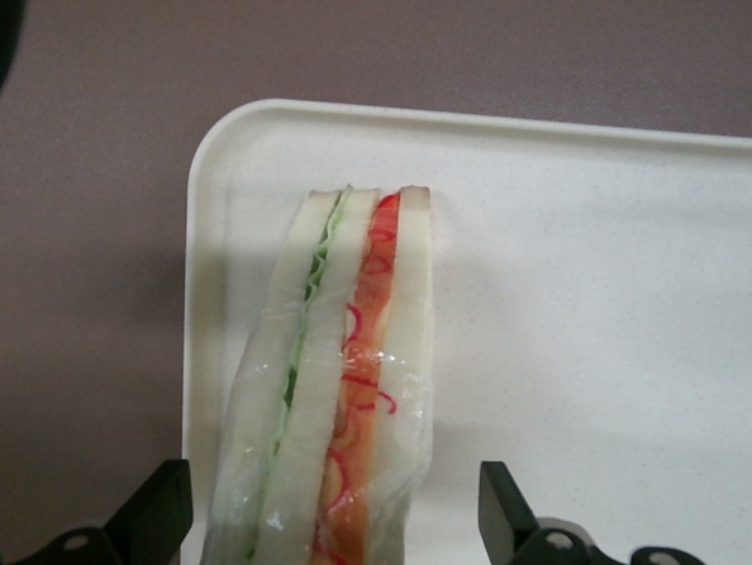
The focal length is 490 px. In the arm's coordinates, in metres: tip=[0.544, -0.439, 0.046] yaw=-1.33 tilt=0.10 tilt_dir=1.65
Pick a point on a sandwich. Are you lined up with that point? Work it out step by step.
Sandwich: pixel (334, 407)
Where the gripper would land: (339, 467)
Offset right in the picture ≈ 0.004 m
Offset up in the picture ≈ 0.030 m
Picture right, in the arm's axes = (cos(yaw), sin(yaw)) = (cos(-1.33), sin(-1.33)) = (0.238, -0.971)
Picture up, in the arm's axes = (-sin(yaw), cos(yaw)) = (0.971, 0.238)
Move = offset right × picture right + offset up × picture up = 0.004 × (0.238, -0.971) + 0.030 × (0.971, 0.238) = (0.030, 0.003) m
New position = tip + move = (0.544, -0.439) + (0.030, 0.003) = (0.574, -0.436) m
Distance to move = √(0.030² + 0.003²) = 0.030 m
Lined up (within 0.02 m)? 0.030 ≥ 0.02, so no
